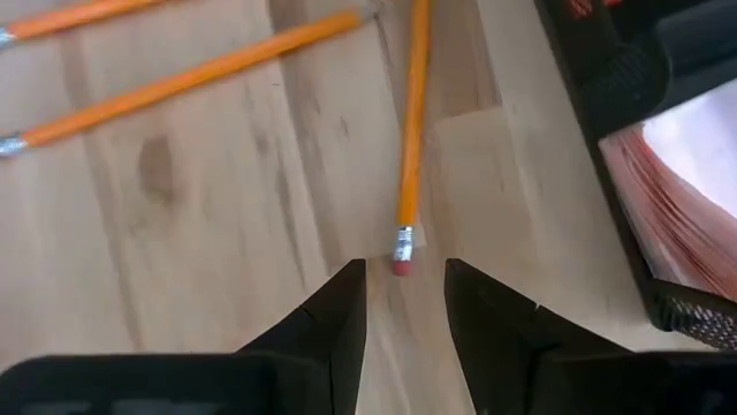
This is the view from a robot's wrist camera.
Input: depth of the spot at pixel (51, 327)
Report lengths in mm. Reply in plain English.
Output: The z-distance from the camera to the spot at pixel (51, 327) is 166 mm.
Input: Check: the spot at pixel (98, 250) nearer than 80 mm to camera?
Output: No
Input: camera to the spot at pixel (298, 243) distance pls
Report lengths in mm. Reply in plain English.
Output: The spot at pixel (298, 243) lies at roughly 159 mm from the camera.
